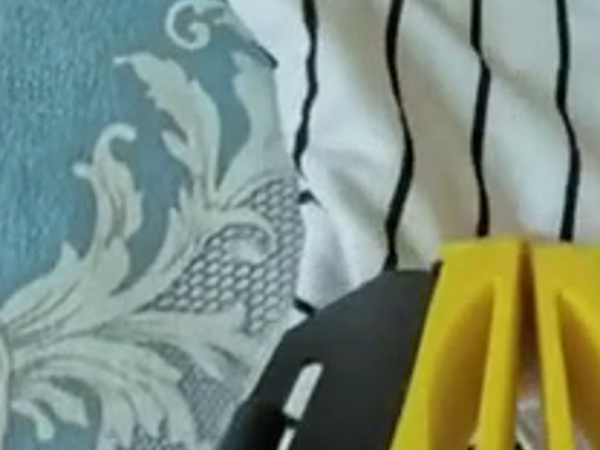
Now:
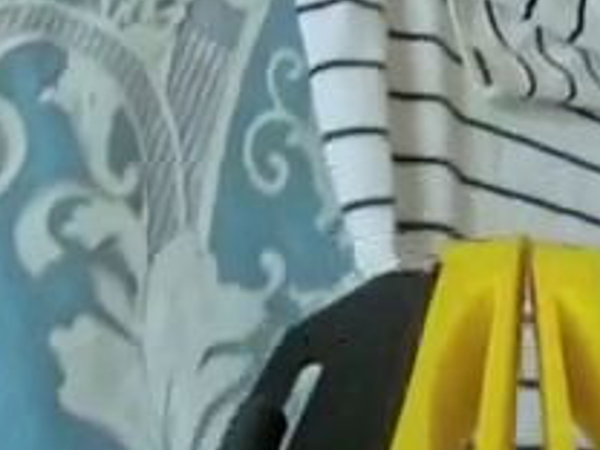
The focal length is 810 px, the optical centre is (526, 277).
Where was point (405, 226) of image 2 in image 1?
out of view
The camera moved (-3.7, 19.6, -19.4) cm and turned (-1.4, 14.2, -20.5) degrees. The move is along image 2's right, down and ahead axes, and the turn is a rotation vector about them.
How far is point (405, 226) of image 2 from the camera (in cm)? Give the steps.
Match in image 1: out of view, so can't triangulate
Depth ≈ 38.1 cm
